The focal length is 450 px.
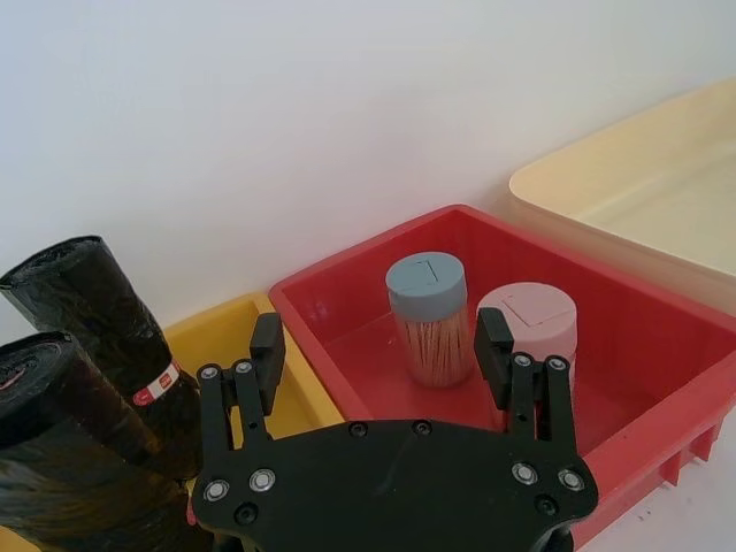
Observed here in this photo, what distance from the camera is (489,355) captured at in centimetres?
15.9

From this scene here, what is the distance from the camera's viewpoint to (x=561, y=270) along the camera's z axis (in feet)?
0.95

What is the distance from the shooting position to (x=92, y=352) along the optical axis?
225mm

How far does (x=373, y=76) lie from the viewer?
341 millimetres

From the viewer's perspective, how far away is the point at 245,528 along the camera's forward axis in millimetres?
95

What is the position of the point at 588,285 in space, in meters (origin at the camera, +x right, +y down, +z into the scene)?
(0.132, 0.010, 0.273)

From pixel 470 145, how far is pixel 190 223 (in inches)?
9.41

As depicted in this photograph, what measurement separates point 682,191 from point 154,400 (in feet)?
1.71

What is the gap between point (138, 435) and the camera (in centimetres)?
17.8

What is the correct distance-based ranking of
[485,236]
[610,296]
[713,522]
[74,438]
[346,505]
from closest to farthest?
[346,505], [74,438], [713,522], [610,296], [485,236]

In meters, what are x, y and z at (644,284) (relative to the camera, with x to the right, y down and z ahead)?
(0.150, 0.008, 0.246)

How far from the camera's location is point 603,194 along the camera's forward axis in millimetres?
463

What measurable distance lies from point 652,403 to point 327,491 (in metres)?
0.23

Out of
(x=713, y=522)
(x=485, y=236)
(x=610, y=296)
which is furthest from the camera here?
(x=485, y=236)

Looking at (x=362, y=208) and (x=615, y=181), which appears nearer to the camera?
(x=362, y=208)

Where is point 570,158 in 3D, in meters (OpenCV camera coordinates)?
(0.190, -0.105, 0.425)

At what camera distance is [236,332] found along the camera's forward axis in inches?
13.05

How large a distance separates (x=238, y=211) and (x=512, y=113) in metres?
0.25

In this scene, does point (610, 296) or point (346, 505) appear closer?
point (346, 505)

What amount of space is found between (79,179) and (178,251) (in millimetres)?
73

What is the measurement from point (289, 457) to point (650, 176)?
513 millimetres

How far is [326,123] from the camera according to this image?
1.101 ft

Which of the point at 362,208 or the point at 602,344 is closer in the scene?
the point at 602,344
